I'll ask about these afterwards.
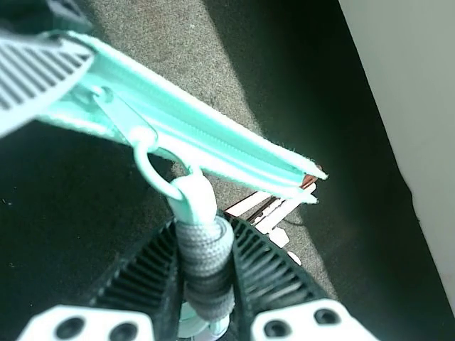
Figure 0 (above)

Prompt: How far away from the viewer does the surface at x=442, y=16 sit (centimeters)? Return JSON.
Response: {"estimate_cm": 31.1}

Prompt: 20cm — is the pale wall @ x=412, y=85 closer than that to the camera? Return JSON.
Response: {"estimate": false}

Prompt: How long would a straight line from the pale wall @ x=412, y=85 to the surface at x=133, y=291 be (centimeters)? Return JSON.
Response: {"estimate_cm": 39.0}

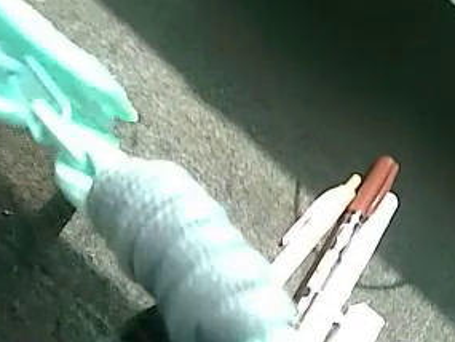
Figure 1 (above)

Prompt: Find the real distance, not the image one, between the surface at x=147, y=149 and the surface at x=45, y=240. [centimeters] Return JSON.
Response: {"estimate_cm": 6.9}

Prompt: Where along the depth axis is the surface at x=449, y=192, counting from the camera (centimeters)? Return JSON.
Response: {"estimate_cm": 41.7}

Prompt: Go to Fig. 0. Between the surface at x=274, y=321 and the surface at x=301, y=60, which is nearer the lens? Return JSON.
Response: {"estimate": "surface at x=274, y=321"}

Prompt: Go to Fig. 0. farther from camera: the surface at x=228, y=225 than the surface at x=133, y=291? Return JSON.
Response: {"estimate": true}

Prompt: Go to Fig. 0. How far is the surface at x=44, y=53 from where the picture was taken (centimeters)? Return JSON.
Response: {"estimate_cm": 10.1}

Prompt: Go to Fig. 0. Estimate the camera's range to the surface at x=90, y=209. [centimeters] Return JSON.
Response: {"estimate_cm": 28.4}

